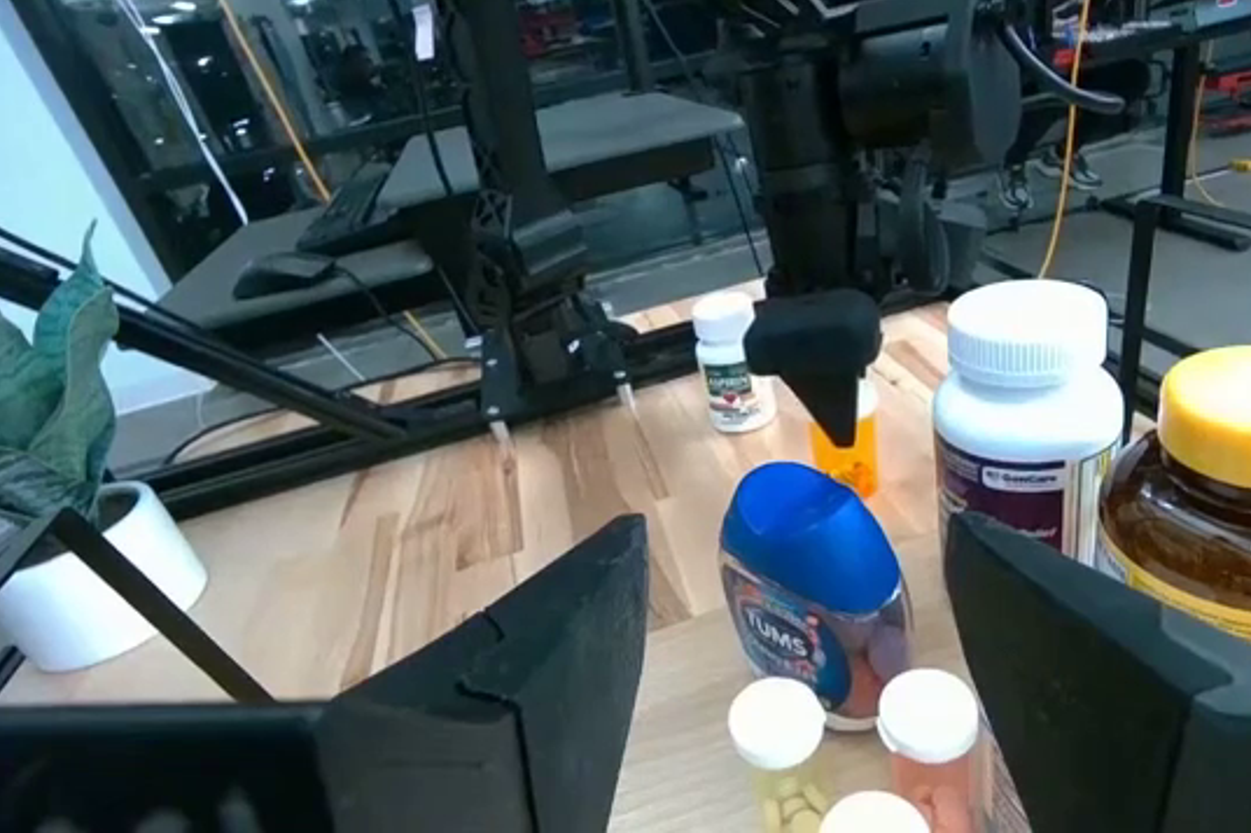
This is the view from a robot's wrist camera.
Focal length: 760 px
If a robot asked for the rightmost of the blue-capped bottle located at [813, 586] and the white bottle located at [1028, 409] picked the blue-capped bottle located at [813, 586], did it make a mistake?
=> yes
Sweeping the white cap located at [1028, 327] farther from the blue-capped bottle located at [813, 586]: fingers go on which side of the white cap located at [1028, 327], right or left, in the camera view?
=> left
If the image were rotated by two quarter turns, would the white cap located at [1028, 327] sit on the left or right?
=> left
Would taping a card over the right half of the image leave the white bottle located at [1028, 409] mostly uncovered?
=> no
